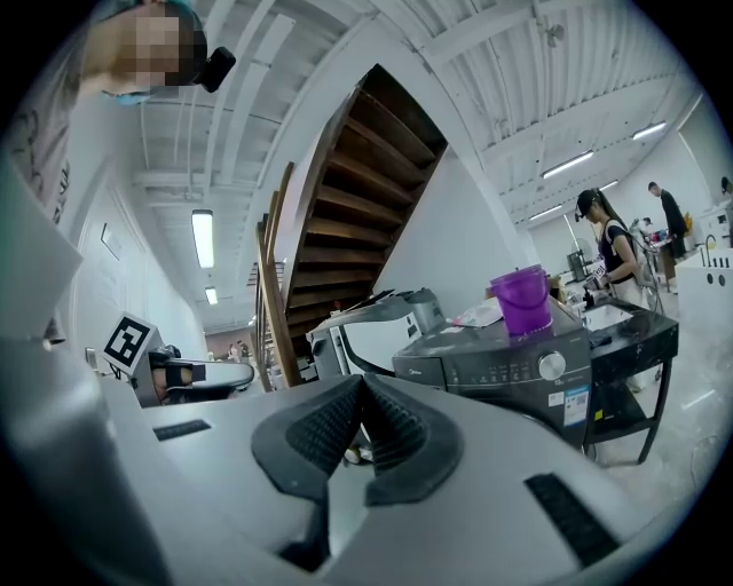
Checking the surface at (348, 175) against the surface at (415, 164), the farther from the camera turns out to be the surface at (415, 164).
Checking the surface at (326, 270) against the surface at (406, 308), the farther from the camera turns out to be the surface at (326, 270).
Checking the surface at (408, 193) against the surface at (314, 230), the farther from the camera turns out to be the surface at (408, 193).
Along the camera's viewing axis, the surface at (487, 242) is 4.7ft out.
